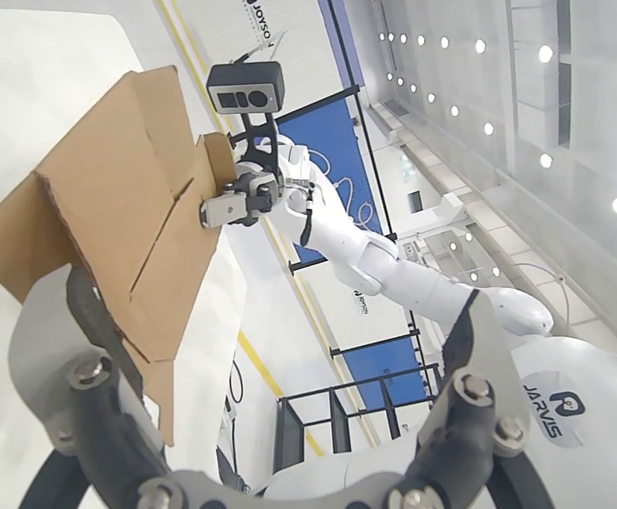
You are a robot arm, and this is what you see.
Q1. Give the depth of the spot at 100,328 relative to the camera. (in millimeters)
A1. Roughly 91 mm from the viewpoint.

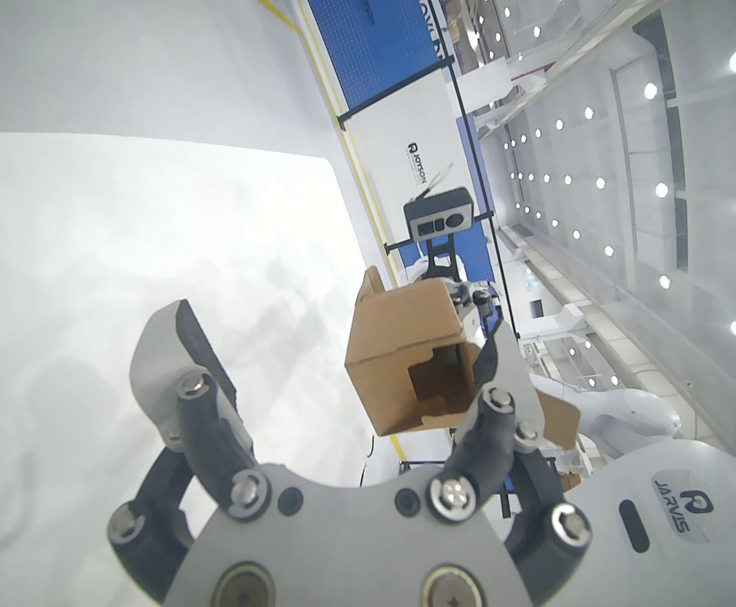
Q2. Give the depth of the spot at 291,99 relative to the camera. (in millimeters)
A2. Roughly 1951 mm from the viewpoint.

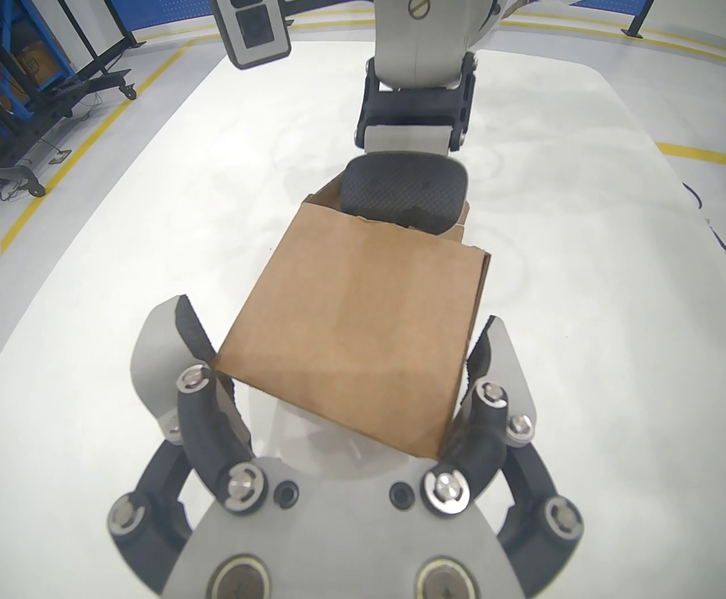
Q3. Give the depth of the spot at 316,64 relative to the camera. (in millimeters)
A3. Roughly 383 mm from the viewpoint.

